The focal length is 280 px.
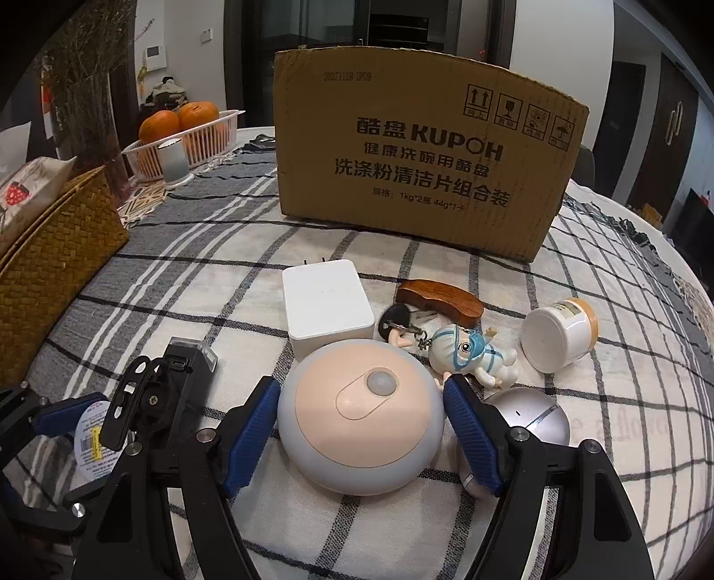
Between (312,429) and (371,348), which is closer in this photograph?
(312,429)

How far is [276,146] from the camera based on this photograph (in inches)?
7.21

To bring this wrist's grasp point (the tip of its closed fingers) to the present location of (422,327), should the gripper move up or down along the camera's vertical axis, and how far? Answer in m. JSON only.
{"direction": "up", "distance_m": 0.024}

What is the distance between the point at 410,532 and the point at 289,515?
5.2cm

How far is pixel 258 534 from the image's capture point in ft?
0.27

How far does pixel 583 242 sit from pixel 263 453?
40.0 centimetres

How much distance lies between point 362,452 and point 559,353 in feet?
0.39

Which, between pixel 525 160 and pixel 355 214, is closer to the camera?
pixel 525 160

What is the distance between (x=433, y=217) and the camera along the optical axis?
20.2 cm

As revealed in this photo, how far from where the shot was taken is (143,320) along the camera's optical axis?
153 mm

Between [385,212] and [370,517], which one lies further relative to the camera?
[385,212]

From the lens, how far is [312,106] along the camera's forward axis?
15.3 centimetres

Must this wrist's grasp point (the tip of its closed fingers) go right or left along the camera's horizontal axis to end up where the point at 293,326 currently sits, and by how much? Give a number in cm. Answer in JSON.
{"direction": "left", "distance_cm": 3.4}

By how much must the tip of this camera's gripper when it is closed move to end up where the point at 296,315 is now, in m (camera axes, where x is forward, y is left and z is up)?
(0.007, 0.034, 0.033)

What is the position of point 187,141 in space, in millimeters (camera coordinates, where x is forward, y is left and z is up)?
(326, 287, 275)

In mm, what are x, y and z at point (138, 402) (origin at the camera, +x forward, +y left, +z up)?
(86, 98, -42)

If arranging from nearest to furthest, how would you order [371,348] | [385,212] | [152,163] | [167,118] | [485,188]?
1. [371,348]
2. [485,188]
3. [385,212]
4. [167,118]
5. [152,163]

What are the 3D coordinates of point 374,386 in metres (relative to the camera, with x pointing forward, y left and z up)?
(0.101, -0.005, -0.030)

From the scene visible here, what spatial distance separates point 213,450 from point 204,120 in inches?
19.35

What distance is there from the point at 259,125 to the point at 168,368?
73.70 inches

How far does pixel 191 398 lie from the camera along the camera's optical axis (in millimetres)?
108

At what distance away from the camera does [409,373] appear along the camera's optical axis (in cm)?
10.9

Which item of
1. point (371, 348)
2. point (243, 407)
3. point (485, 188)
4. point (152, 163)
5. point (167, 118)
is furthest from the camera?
point (152, 163)

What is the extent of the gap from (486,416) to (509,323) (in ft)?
0.35

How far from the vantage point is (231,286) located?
17.9 cm

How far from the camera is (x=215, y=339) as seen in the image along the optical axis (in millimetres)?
149

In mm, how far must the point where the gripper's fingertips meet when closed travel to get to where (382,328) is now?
37
